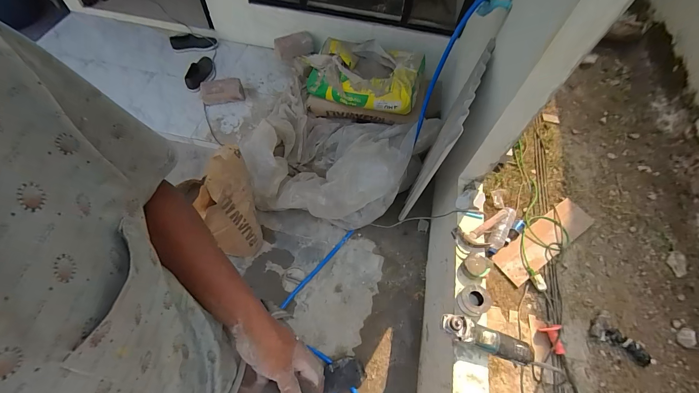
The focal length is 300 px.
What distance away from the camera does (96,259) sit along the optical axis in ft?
0.672

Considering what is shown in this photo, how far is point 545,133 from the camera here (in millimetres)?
1655

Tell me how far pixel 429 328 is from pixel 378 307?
215mm

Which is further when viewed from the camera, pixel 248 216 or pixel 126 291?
pixel 248 216

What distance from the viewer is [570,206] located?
4.701 feet

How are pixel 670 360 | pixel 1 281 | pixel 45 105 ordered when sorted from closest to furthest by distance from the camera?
pixel 1 281 < pixel 45 105 < pixel 670 360

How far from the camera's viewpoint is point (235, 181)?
1.043m

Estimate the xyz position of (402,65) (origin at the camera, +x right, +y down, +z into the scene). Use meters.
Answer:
(0.257, -0.631, 1.437)

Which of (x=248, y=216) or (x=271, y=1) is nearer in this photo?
(x=248, y=216)

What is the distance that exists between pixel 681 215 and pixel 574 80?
3.084 feet

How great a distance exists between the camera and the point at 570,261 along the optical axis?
1.303 m

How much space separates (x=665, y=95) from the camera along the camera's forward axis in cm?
182.7

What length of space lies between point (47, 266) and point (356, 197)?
42.34 inches

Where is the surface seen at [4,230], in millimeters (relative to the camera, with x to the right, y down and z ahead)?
(-182, 18, 156)

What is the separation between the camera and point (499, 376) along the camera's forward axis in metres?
1.098

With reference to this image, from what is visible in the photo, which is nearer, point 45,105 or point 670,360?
point 45,105

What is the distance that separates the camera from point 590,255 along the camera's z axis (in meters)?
1.321

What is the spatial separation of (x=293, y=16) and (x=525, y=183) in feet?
4.935

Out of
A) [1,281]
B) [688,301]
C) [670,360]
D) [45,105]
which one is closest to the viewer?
[1,281]

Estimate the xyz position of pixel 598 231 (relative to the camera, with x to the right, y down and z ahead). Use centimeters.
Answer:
(115.6, 16.2, 137.9)

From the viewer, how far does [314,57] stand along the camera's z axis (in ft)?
4.832

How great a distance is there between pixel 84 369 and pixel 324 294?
109.8 centimetres

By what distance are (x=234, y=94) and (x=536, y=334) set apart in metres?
1.778
